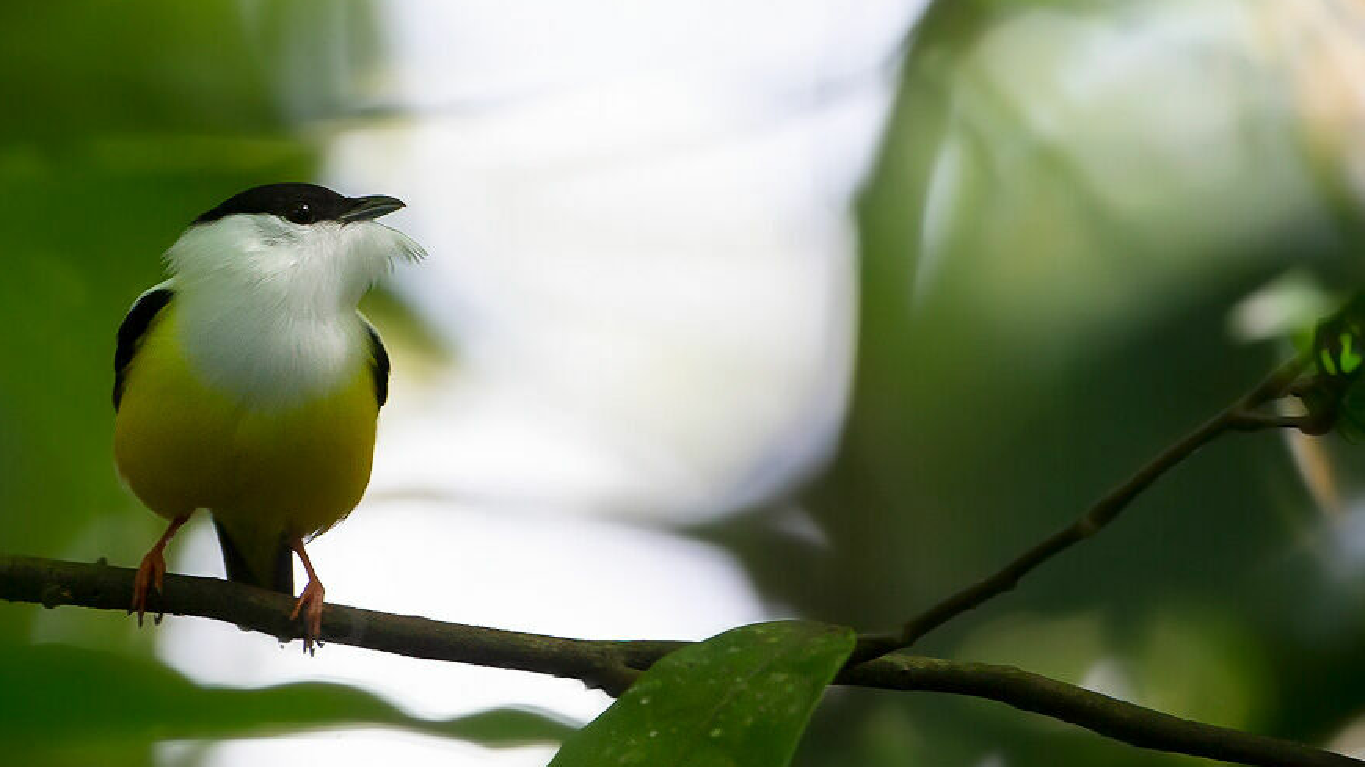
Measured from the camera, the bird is 35.1 cm away.
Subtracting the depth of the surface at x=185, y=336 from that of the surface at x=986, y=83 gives 13.7 cm.
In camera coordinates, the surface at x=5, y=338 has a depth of 41.9 cm.
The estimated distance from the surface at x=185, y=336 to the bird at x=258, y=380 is 1.7 cm.
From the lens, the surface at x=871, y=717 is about 48.0 cm away.
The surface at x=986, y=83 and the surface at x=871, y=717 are 16.3 cm apart.
